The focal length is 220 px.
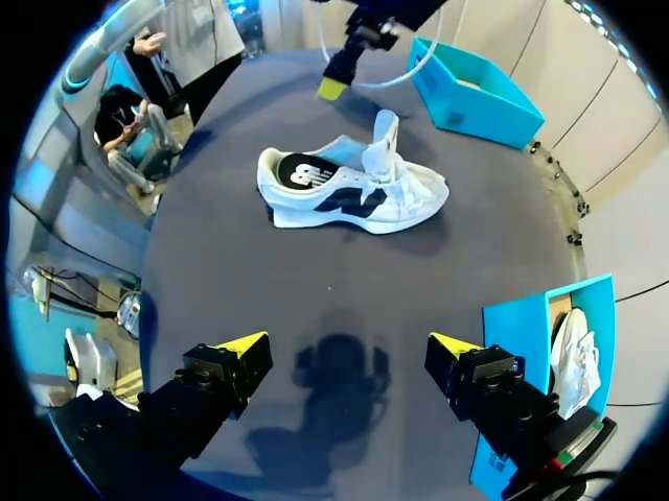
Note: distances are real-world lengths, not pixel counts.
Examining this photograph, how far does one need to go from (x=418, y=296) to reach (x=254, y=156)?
0.41 metres

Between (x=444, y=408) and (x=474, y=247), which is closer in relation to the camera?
(x=444, y=408)

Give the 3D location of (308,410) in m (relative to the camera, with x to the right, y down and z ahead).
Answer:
(-0.058, 0.223, 0.258)

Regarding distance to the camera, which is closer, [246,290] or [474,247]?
[246,290]

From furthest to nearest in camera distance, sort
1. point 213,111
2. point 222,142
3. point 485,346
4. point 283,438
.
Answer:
1. point 213,111
2. point 222,142
3. point 485,346
4. point 283,438

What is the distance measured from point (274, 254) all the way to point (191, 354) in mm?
272

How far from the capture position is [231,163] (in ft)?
1.25

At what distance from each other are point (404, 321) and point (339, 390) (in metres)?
0.14

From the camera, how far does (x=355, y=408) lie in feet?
0.86

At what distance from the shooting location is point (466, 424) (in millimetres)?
248

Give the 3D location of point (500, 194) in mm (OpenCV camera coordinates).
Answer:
(326, -134, 379)

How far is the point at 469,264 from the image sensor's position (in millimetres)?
330

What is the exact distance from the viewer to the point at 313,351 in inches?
11.28

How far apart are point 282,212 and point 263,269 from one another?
3.62 inches

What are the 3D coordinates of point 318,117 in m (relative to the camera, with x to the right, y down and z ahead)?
(-0.070, -0.318, 0.425)

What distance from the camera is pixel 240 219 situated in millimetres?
344

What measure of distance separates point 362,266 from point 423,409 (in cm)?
24.5

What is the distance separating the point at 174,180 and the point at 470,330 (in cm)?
67.7

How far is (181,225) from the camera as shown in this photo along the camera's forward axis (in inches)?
13.32

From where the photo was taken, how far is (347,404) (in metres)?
0.26

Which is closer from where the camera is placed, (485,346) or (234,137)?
(485,346)

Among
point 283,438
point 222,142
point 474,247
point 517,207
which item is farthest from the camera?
point 222,142

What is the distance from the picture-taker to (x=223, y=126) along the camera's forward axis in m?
0.42
